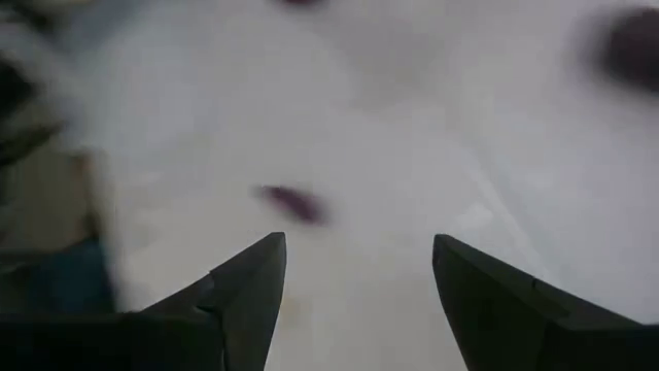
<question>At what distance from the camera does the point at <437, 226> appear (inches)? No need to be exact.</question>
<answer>About 10 in.</answer>
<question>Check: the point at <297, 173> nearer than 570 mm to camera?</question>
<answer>Yes.</answer>
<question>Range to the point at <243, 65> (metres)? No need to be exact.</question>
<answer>About 0.36 m.</answer>
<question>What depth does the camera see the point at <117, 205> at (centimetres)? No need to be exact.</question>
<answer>About 37 cm.</answer>
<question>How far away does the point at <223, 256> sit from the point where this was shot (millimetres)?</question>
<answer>About 312 mm.</answer>
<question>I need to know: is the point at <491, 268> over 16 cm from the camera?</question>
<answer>No.</answer>
